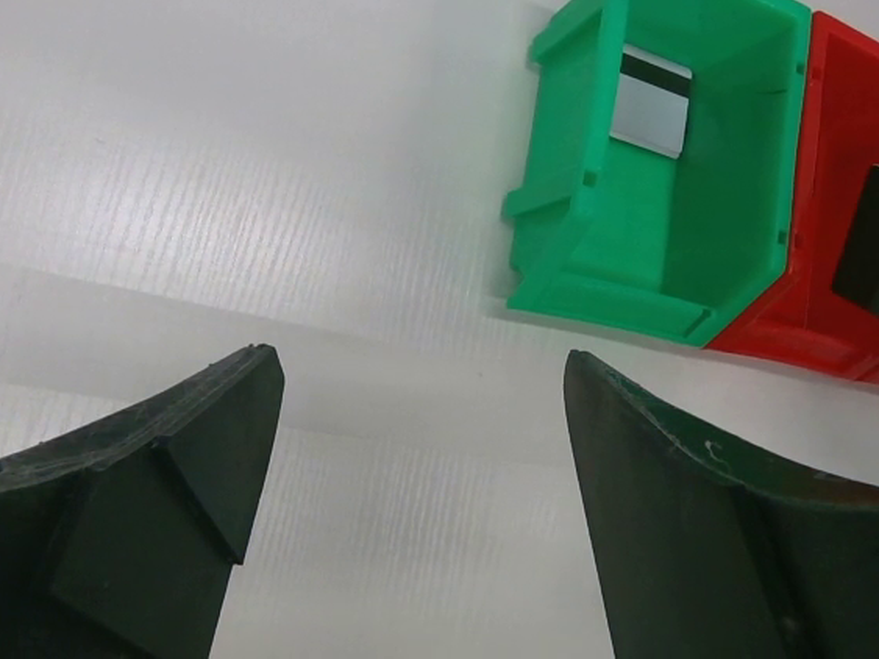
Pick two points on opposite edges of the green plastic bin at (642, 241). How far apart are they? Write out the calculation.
Real size ≈ 13.4 cm
Opposite edges: (536, 111), (795, 155)
Size in pixels = √((795 − 536)² + (155 − 111)²) = 263 px
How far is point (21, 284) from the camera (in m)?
0.258
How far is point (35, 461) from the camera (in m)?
0.077
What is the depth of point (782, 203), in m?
0.305
